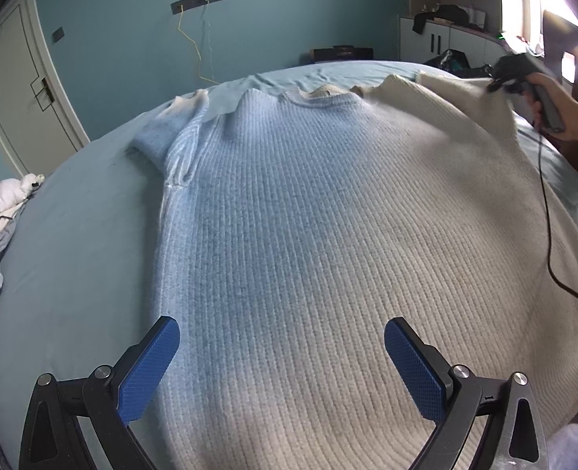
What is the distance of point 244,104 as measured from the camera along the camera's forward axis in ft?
1.36

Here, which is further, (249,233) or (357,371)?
(249,233)

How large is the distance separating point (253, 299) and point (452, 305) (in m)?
0.18

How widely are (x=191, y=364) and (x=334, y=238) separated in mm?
171

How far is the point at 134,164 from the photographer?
0.41m

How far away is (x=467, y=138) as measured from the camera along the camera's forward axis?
328mm

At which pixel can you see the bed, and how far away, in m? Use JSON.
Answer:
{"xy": [80, 229], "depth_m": 0.314}

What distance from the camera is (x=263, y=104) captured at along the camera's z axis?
433 millimetres

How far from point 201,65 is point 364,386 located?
5.753ft

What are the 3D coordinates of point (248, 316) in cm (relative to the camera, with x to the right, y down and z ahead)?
(-3.3, 6.7, 19.3)

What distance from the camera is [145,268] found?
0.24 m

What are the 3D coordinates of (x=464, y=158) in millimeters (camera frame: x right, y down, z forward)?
(276, -123, 303)

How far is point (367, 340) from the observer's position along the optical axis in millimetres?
170

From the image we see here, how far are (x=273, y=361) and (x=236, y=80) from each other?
2.639ft

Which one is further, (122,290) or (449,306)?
(122,290)

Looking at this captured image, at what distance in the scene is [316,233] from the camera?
0.24 m

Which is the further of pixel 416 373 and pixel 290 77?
pixel 290 77

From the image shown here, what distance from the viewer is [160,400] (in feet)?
0.46

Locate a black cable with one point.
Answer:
(548, 217)

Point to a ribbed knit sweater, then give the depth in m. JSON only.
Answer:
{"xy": [299, 229], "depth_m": 0.245}
